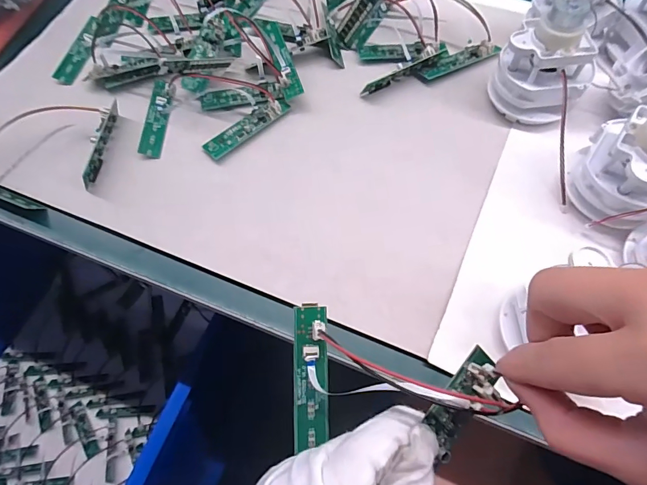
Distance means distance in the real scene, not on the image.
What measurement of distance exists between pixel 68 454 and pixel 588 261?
678 millimetres

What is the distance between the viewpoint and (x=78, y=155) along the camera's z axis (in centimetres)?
33.3

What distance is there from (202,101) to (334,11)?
16.3 centimetres

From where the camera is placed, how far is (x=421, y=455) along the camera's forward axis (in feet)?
0.505

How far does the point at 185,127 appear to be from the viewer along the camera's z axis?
1.152ft

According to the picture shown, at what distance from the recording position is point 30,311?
0.664 m

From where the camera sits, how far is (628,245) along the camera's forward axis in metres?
0.271

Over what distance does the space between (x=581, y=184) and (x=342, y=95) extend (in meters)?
0.203

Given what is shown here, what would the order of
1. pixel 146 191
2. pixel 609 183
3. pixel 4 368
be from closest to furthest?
pixel 609 183, pixel 146 191, pixel 4 368

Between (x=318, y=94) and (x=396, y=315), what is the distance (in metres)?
0.211

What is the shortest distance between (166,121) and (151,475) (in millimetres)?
339

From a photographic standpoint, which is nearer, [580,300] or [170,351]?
[580,300]

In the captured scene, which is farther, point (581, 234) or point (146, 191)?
point (146, 191)

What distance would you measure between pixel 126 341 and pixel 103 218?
1.362ft

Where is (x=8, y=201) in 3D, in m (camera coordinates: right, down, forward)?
(-0.246, -0.032, 0.314)

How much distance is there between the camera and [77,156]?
33.3cm

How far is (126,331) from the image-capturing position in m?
0.661

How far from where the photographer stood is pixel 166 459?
1.327 ft

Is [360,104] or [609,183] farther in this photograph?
[360,104]

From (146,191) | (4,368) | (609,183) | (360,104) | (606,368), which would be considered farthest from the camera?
(4,368)

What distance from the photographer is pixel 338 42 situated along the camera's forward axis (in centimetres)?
38.6

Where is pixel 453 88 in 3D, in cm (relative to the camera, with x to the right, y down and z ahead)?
(11.4, -13.5, 35.3)

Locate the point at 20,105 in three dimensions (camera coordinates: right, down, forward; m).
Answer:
(-0.281, -0.127, 0.372)
